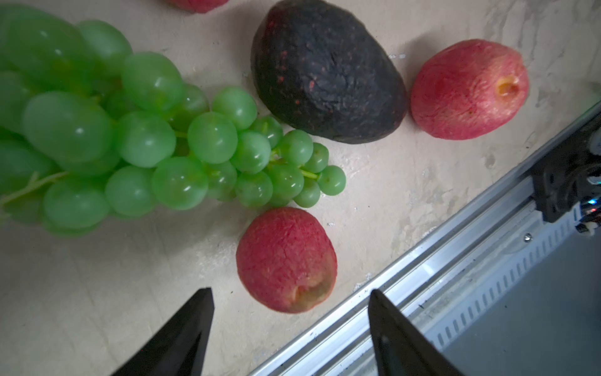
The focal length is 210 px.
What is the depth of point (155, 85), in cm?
6.8
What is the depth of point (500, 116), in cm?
12.0
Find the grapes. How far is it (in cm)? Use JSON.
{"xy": [130, 139], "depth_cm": 6.7}
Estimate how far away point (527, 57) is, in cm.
18.8
